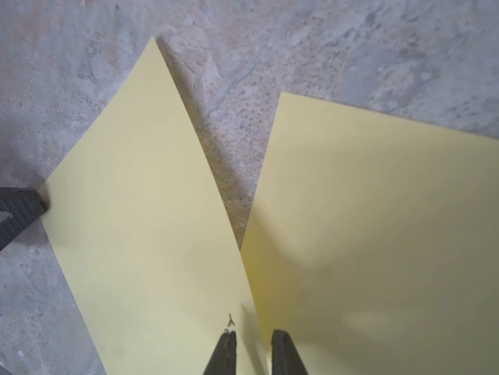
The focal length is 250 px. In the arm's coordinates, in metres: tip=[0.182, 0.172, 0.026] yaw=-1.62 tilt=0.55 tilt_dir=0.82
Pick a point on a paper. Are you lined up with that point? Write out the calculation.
Paper: pixel (138, 233)
Spot straight below the gripper: (272, 316)
Gap right in the image ≈ -0.078 m
Gap up in the image ≈ 0.027 m
Image right, in the arm's axes = (cos(yaw), sin(yaw)) = (cos(-1.62), sin(-1.62)) = (-0.049, -0.999)
Image up, in the arm's axes = (-sin(yaw), cos(yaw)) = (0.999, -0.049)
Move = gap right × image right + gap up × image up = -0.078 × (-0.049, -0.999) + 0.027 × (0.999, -0.049) = (0.031, 0.077) m
Target = tip + move = (0.182, 0.172) + (0.031, 0.077) = (0.213, 0.249) m
Length of the move = √(0.031² + 0.077²) = 0.083 m
Lined up (within 0.02 m)? 0.083 ≥ 0.02, so no
